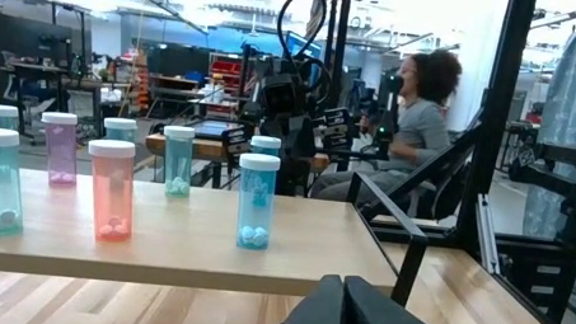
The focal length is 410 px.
the pink bottle seen at x=112, y=153 range from camera: 25.3 cm
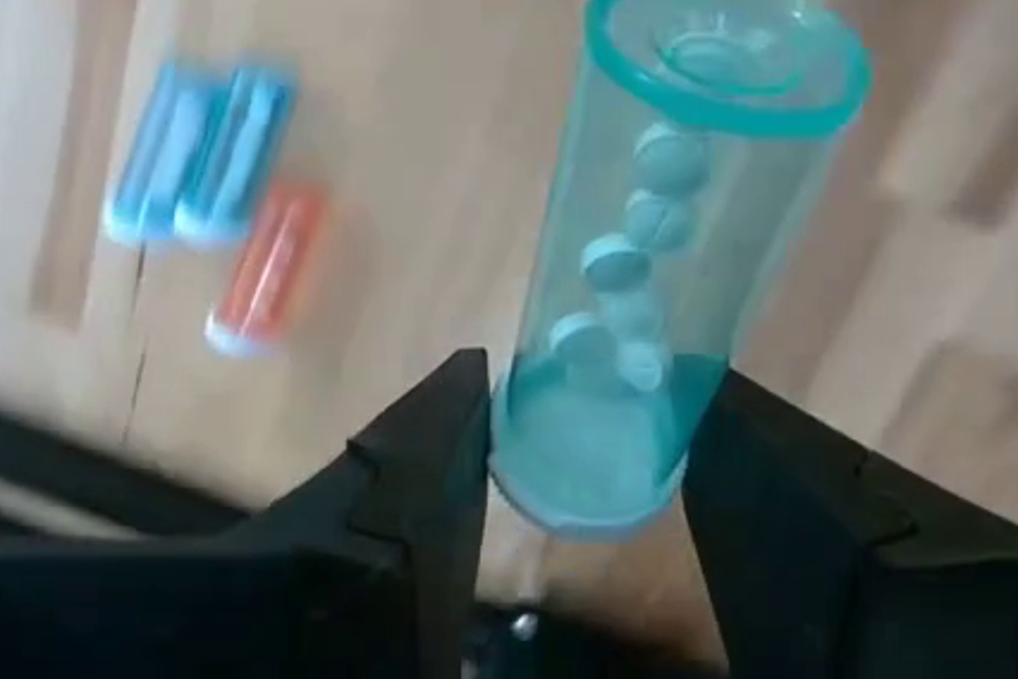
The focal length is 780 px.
the orange bottle range from camera: 31.6 cm
